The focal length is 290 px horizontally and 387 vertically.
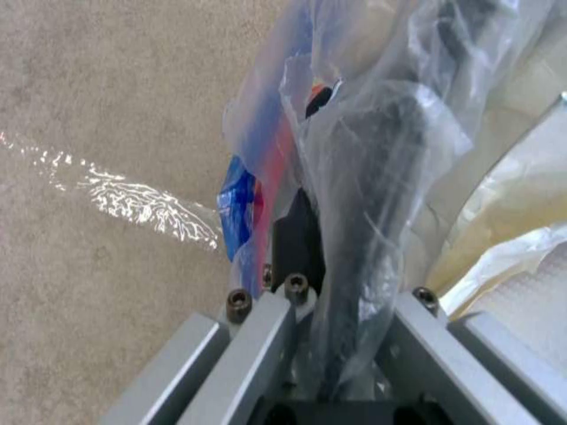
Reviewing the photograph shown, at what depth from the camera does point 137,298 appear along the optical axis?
1.216 feet

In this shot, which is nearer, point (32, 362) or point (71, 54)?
point (32, 362)

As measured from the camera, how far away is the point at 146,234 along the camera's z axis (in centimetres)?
38.1

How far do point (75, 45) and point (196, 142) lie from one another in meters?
0.187

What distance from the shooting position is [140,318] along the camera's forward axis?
36.9cm

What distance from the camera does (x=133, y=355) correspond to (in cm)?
36.3

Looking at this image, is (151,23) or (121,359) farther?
(151,23)

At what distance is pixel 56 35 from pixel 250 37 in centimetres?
26.2

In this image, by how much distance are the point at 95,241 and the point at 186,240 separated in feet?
0.366

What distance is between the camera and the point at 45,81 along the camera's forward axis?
1.226 ft

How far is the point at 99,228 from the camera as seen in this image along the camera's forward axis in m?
0.369

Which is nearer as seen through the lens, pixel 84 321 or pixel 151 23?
pixel 84 321

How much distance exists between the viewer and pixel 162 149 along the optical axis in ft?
1.303

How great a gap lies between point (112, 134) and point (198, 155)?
0.114 metres

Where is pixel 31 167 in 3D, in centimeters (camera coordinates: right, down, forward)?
(-31.6, -4.1, 35.8)

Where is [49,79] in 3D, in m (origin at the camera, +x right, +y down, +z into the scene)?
(-0.307, -0.131, 0.375)

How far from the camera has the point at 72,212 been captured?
0.364m

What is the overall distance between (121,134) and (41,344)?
0.705 feet

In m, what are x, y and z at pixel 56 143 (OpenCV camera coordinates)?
(-0.292, -0.067, 0.368)

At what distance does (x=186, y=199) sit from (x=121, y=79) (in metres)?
0.153

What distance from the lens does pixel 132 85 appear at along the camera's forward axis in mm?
398
